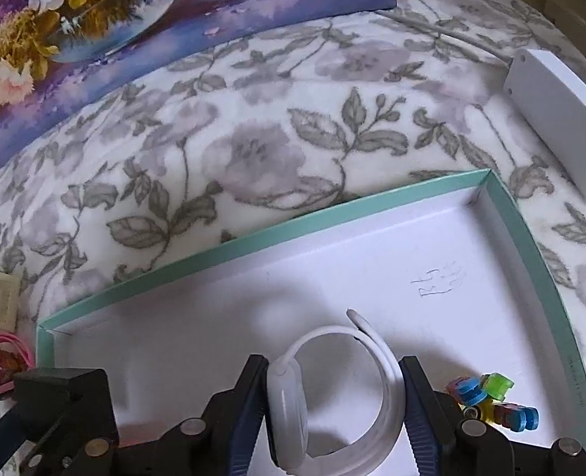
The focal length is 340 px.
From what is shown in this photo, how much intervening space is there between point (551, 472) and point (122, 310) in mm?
219

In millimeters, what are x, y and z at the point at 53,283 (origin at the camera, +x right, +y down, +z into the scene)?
(-196, 30, 221)

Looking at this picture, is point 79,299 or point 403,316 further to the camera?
point 79,299

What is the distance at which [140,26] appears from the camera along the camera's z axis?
27.2cm

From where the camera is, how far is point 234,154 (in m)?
0.228

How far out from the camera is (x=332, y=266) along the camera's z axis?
17.6 centimetres

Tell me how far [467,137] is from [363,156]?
2.87 inches

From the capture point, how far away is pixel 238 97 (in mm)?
248

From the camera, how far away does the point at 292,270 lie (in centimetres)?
18.0

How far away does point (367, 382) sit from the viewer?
14.7 centimetres

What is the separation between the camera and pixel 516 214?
5.43 inches

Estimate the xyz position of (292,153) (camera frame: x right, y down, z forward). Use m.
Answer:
(-0.001, -0.056, 0.217)

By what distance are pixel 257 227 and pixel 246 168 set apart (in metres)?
0.046

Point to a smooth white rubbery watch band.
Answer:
[339, 409]

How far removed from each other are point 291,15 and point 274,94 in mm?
127

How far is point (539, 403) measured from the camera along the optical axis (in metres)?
0.119

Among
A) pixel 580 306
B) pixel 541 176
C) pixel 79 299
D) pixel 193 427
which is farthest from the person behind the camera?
pixel 79 299

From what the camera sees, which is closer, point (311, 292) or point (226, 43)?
point (311, 292)
